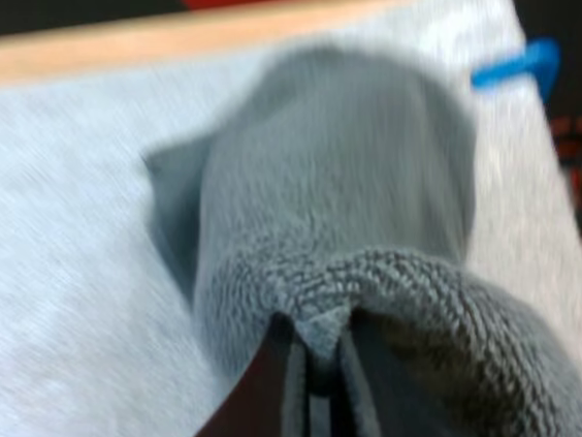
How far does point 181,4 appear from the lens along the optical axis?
2.397 ft

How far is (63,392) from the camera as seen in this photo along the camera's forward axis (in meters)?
0.338

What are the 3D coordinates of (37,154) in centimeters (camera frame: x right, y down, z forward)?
(-16.1, -4.1, 40.0)

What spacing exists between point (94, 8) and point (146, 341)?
0.489 m

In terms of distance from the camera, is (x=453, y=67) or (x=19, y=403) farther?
(x=453, y=67)

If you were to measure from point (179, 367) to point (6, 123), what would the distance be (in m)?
0.202

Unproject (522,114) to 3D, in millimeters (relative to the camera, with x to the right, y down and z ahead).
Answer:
(144, -65, 394)

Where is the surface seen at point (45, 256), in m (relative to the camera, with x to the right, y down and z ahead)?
(-0.144, 0.023, 0.371)

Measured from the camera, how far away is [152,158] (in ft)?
1.269

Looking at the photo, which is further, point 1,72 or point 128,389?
point 1,72

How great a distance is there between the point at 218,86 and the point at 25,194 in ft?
0.457

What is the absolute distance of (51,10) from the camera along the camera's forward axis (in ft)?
2.278

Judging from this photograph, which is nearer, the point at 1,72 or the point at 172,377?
the point at 172,377

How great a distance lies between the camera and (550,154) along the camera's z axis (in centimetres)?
38.1

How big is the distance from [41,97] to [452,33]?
276 mm

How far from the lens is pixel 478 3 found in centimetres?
43.5

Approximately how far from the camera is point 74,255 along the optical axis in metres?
0.371

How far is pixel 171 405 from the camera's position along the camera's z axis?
0.332m

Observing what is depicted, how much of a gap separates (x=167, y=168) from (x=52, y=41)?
15.7 centimetres

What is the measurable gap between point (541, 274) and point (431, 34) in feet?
0.575

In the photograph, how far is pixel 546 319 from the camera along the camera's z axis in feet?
1.116
